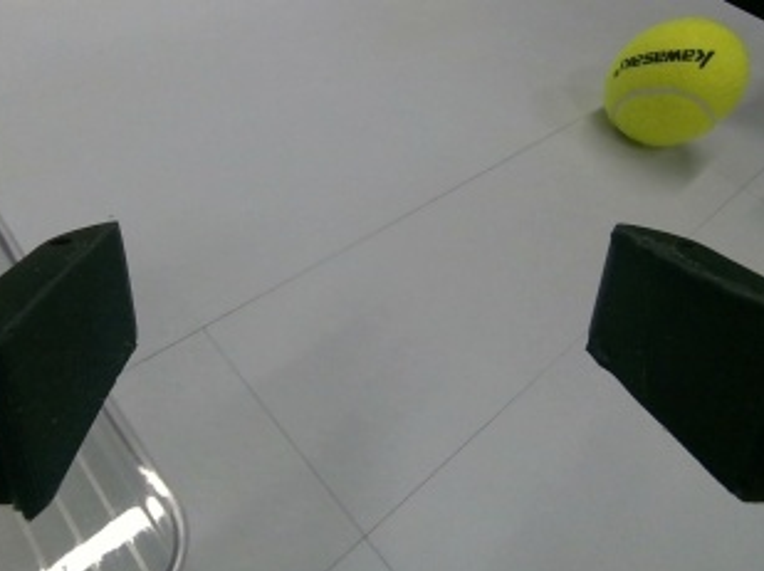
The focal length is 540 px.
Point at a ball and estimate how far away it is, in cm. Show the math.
Position in the image: (678, 80)
Edge pixels: (633, 38), (715, 121)
Size in the image = √((715 − 633)² + (121 − 38)²) = 117 px
Physical size ≈ 6.2 cm
Distance = focal length × physical size / size in the image = 540 × 6.2 / 117 = 28.6 cm
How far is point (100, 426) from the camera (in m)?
0.169
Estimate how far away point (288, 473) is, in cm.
17.1
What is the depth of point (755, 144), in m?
0.342
